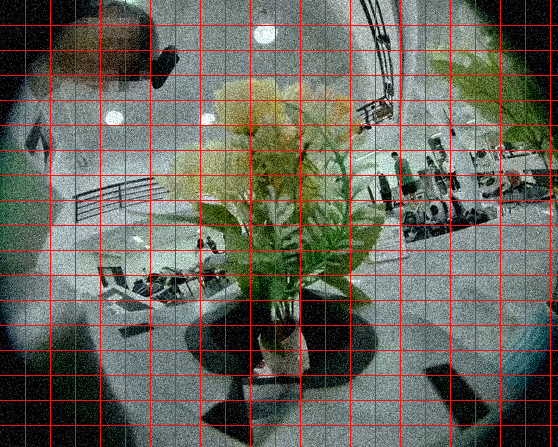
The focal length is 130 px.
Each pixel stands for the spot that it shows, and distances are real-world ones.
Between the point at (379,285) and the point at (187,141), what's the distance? 598 cm.
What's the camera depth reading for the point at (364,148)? 357 cm.
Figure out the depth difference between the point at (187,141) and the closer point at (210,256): 76 cm.
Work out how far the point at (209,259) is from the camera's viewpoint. 288 cm.
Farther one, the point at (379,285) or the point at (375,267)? The point at (375,267).
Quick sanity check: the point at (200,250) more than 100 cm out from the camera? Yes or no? Yes.
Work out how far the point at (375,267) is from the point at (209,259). 334 cm.
